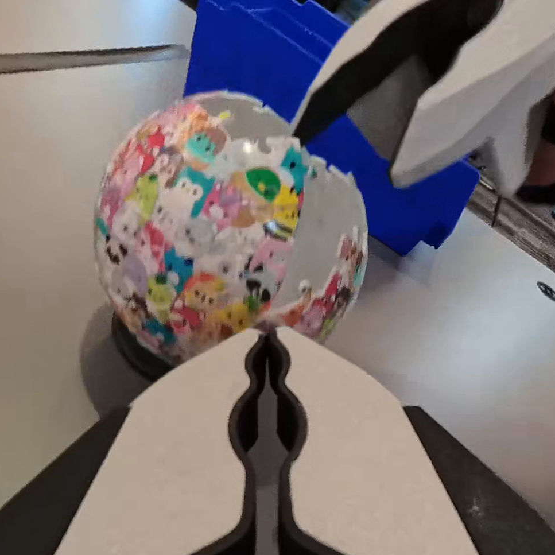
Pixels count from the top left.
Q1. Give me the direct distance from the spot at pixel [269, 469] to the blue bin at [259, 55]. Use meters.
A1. 0.349 meters

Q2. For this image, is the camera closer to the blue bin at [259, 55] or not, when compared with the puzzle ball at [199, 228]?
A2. No

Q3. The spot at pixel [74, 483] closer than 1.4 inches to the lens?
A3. No

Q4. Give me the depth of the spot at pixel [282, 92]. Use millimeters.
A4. 443 millimeters

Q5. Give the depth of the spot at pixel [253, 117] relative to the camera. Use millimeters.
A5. 195 millimeters

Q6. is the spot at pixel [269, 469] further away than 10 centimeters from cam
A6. Yes

